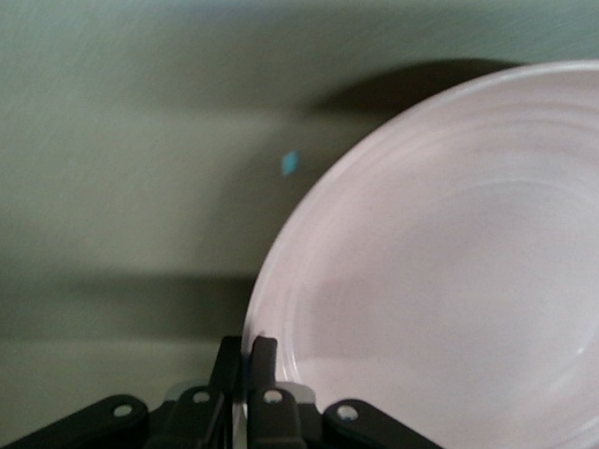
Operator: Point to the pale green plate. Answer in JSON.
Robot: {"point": null}
Operator: Find a pink plate. Give the pixel, then the depth in inches. Answer in JSON.
Robot: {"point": [456, 297], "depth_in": 7}
Operator: Can you see whether pixel <511, 232> or pixel <272, 363> is farther from the camera? Answer in JSON.
Robot: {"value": "pixel <511, 232>"}
